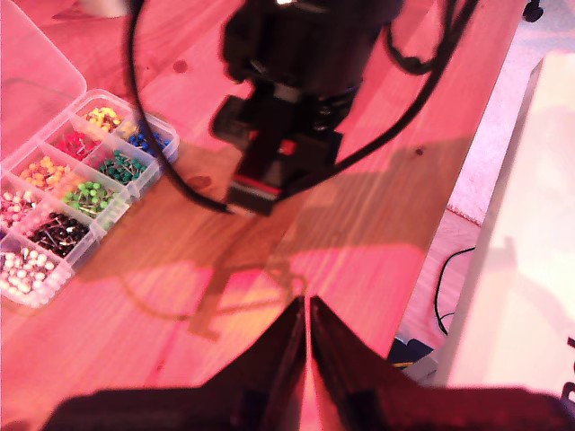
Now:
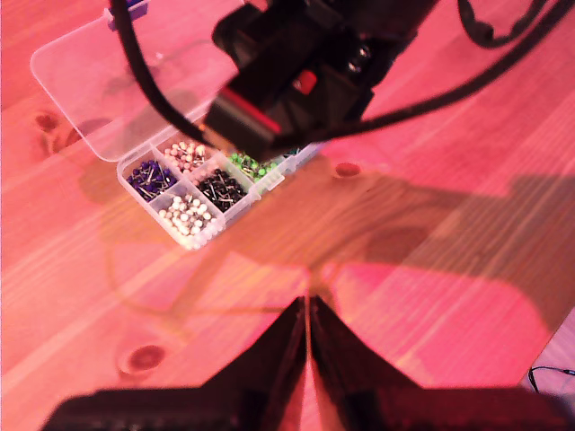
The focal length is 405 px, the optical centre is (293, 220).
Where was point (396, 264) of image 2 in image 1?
[263, 263]
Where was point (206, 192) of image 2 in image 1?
[43, 240]
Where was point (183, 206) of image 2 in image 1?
[19, 261]
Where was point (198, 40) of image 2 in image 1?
[11, 79]
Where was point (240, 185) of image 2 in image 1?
[82, 224]
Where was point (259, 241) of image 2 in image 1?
[117, 276]
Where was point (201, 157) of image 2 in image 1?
[31, 204]
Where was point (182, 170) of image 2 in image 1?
[11, 222]
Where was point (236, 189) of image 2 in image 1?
[79, 228]
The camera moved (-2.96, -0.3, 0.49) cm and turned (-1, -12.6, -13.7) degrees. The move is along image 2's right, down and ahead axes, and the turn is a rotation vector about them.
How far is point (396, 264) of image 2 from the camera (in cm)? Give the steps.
Match in image 1: (263, 263)
Lens distortion: small
With the camera's turn undone = (263, 263) rotated by (1, 12.6, 13.7) degrees = (343, 258)
Parallax in x = 343 - 396 = -53 px
Pixels from centre = 343 - 293 = 50 px
Depth = (focal length * move right - pixels from centre * move ahead) / parallax = (405 * (-2.96) - 50 * 0.49) / (-53) = (-1198.8 - 24.5) / (-53) = -1223.3 / (-53) = 23.1 cm
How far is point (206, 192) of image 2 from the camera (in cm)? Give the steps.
Match in image 1: (43, 240)
Lens distortion: small
With the camera's turn undone = (43, 240) rotated by (1, 12.6, 13.7) degrees = (155, 187)
Parallax in x = 155 - 206 = -51 px
Pixels from centre = 155 - 293 = -138 px
Depth = (focal length * move right - pixels from centre * move ahead) / parallax = (405 * (-2.96) - (-138) * 0.49) / (-51) = (-1198.8 - (-67.62)) / (-51) = -1131.18 / (-51) = 22.2 cm
